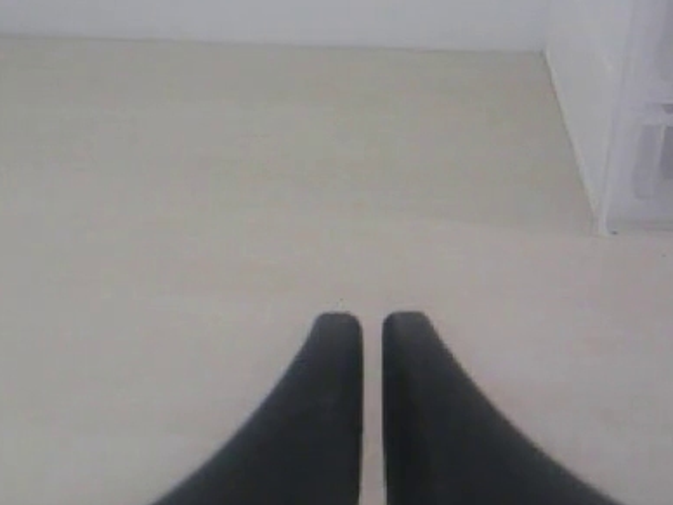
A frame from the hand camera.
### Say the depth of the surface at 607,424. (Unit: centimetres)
35.9 cm.

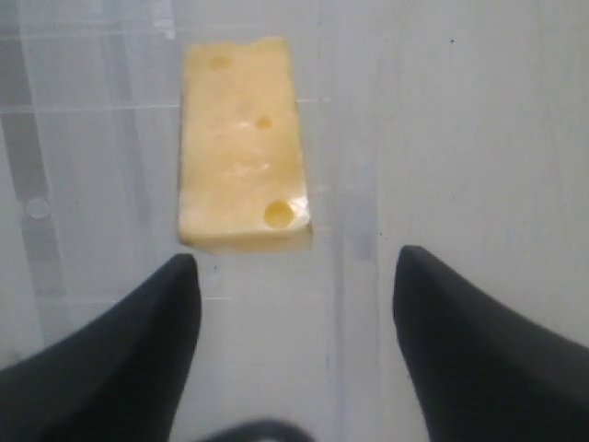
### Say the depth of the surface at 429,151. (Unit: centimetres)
28.4 cm.

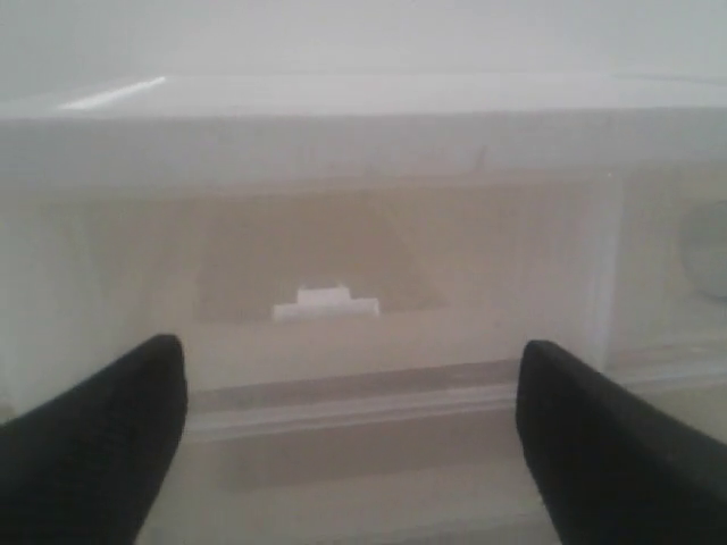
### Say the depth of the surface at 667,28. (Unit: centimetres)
40.6 cm.

